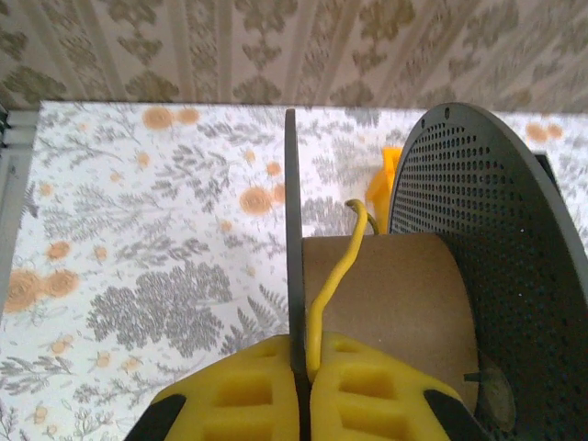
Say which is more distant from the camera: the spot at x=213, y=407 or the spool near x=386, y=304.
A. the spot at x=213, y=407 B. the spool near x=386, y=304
B

